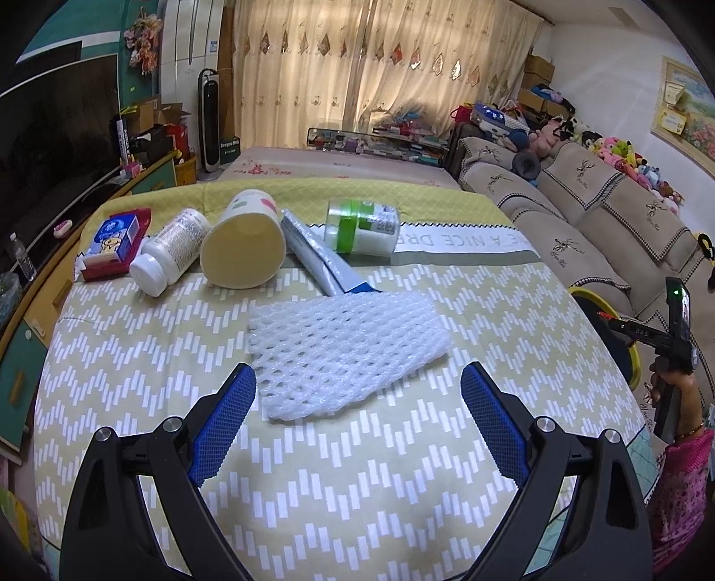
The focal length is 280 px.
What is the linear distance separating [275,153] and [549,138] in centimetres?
230.7

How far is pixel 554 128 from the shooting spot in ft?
4.966

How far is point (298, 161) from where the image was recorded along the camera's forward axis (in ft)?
6.132

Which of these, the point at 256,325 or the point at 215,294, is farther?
the point at 215,294

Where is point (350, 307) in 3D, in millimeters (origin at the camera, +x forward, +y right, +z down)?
(199, -4, 9)

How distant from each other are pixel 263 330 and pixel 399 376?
9.9 cm

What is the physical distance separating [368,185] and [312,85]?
250.5 centimetres

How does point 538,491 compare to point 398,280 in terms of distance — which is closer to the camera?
point 538,491

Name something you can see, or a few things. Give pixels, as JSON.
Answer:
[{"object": "net", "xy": [344, 354]}]

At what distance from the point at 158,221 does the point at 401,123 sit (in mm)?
2622

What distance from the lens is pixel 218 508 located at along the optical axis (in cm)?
10.6

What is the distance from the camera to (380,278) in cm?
25.7

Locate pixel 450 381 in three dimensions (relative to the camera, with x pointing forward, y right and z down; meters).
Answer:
(0.191, 0.071, 0.064)

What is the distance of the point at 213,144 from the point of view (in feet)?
5.909

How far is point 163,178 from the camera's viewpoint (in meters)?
1.412

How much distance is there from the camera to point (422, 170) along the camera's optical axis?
2.069 metres

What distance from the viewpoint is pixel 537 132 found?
5.483 ft

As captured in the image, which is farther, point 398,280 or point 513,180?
point 513,180
